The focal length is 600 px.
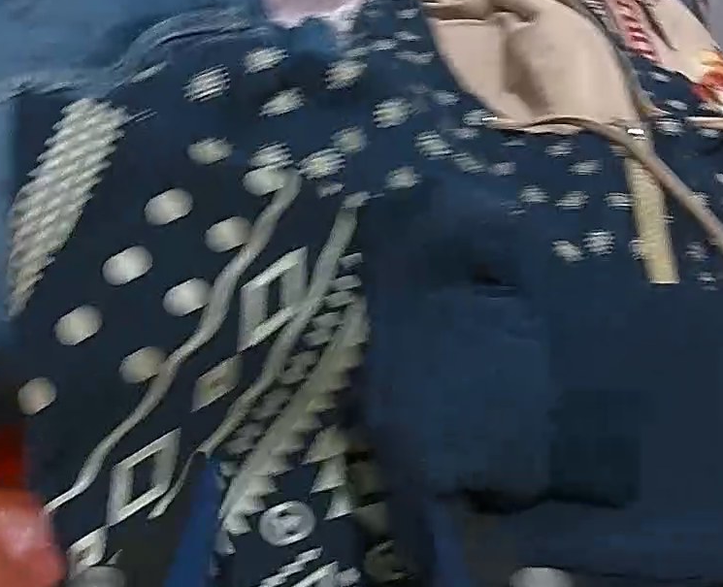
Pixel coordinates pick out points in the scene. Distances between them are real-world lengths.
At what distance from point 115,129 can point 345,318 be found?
0.278ft

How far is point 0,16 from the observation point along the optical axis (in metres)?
0.211

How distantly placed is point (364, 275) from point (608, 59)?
266 millimetres

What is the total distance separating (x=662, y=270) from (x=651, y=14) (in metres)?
0.423

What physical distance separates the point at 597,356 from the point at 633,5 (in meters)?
0.469

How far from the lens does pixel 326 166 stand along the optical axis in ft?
0.594

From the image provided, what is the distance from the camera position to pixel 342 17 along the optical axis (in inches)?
17.03

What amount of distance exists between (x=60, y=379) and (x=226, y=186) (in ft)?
0.228

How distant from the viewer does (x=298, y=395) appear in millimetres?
163

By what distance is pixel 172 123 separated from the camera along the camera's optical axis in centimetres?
16.4

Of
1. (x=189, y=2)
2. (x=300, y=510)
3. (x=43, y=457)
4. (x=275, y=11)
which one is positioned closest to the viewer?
(x=43, y=457)

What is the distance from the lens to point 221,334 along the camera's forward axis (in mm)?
152

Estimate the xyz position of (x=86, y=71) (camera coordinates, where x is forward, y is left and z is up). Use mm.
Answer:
(207, 107, 90)

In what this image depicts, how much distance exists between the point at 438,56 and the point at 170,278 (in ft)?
0.802

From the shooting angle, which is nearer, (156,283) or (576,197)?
(156,283)

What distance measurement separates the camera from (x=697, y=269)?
0.252 m

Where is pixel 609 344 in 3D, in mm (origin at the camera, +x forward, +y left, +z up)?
(209, -94, -18)

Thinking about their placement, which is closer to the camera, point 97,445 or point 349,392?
point 97,445

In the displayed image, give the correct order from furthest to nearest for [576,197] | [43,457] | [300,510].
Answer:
[576,197]
[300,510]
[43,457]

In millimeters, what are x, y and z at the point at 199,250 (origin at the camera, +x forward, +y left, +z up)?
(153, 43, 12)

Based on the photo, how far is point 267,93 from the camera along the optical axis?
0.603 ft

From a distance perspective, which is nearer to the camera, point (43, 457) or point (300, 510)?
point (43, 457)

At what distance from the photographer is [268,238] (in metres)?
0.163
